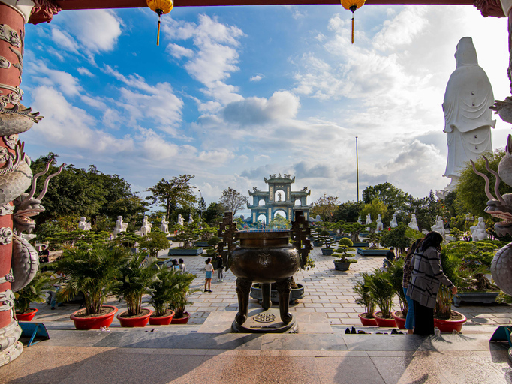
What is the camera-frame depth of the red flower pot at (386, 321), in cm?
470.3
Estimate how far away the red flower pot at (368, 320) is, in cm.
502.7
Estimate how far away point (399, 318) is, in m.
4.367
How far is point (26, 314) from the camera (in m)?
4.621
